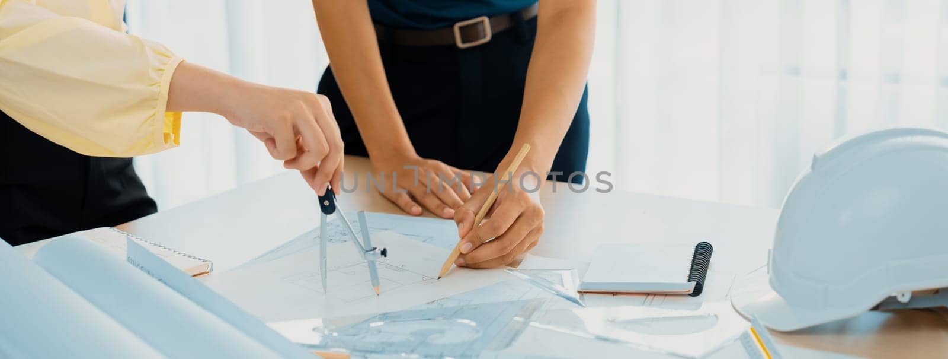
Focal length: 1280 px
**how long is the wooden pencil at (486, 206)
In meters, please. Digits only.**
0.18

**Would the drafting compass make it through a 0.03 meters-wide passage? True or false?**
False.

